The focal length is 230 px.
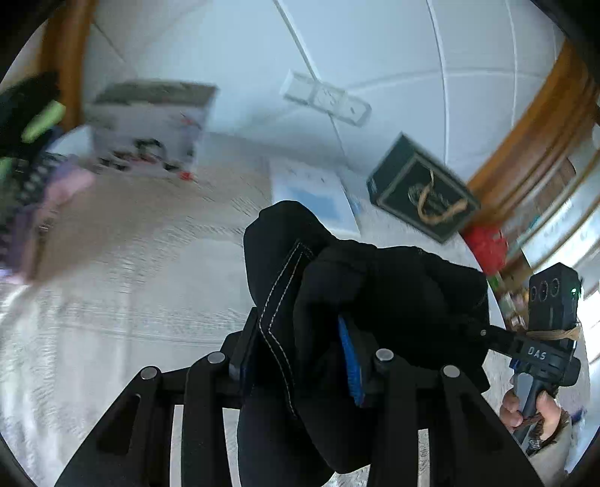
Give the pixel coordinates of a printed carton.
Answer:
(150, 127)

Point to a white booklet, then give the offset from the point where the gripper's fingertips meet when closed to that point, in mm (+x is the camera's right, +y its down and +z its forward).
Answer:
[311,195], offset (27, -143, 300)

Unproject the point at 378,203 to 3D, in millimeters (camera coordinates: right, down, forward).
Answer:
(197, -120, 532)

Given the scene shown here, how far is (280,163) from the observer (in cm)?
45.6

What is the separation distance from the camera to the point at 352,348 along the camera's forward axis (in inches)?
3.28

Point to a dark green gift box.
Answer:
(424, 195)

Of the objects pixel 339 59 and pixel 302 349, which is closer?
pixel 302 349

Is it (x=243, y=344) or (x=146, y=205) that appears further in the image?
(x=146, y=205)

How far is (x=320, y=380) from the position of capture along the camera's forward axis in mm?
91

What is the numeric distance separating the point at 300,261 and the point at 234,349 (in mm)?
56

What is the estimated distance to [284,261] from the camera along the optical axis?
0.119 m

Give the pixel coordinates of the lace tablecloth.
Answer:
[131,285]

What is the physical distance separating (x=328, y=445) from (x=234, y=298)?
0.214m

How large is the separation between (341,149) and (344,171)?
24.1 cm

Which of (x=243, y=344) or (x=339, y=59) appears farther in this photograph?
(x=339, y=59)

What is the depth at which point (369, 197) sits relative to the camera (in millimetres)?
549

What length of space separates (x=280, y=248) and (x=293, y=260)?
0.010 metres

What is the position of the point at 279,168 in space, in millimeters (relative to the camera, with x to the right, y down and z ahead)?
(-36, -170, 444)

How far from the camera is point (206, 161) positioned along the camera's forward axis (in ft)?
1.223

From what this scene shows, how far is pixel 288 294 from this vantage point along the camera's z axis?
10.9 centimetres

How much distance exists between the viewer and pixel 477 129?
647 millimetres
